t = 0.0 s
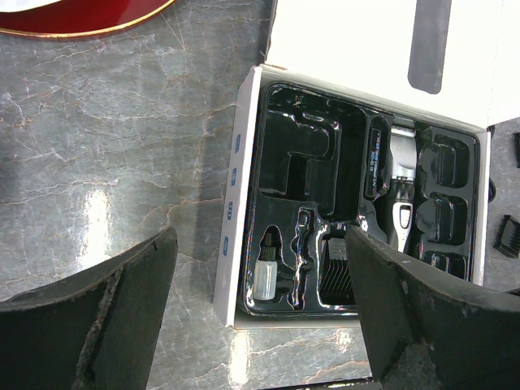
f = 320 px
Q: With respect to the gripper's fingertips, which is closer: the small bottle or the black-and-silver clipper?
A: small bottle
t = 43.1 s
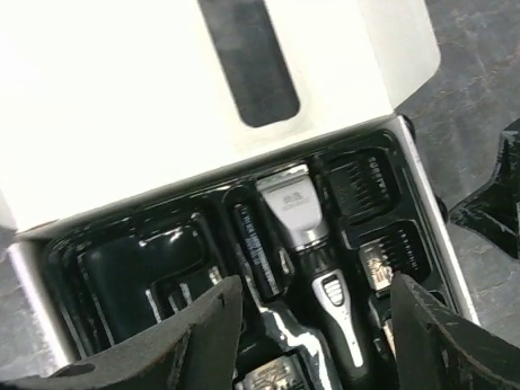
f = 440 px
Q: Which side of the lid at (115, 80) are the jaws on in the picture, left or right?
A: right
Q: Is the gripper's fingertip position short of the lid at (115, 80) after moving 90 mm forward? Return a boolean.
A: True
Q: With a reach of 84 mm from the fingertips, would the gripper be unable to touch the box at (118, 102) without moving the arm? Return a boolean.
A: True
